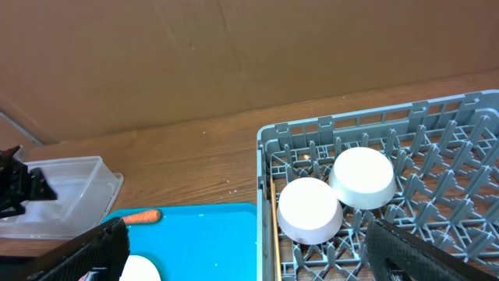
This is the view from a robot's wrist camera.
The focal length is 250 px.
[INFO] the white bowl at (x=309, y=209) span across: 10.7 cm
[INFO] further back: the white bowl at (x=309, y=209) or the chopstick at (x=273, y=184): the chopstick
